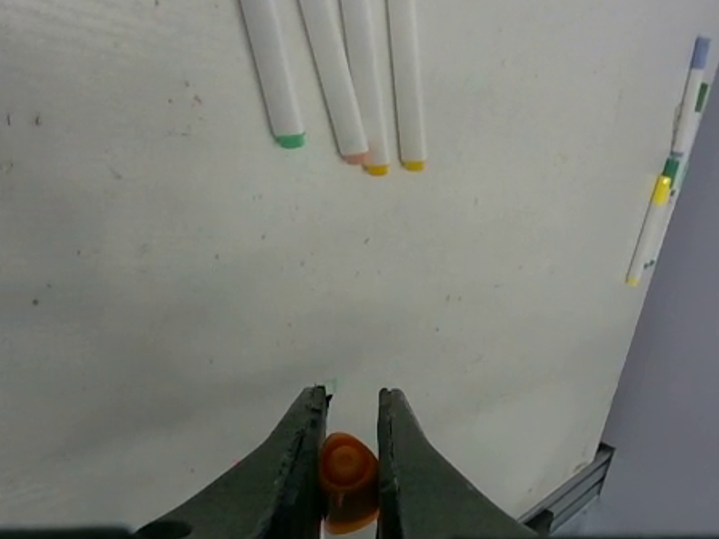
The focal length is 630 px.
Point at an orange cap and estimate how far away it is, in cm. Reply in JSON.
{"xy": [349, 467], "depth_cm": 12.1}
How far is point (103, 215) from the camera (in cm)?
21.2
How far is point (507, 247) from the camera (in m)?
0.449
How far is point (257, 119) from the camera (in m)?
0.248
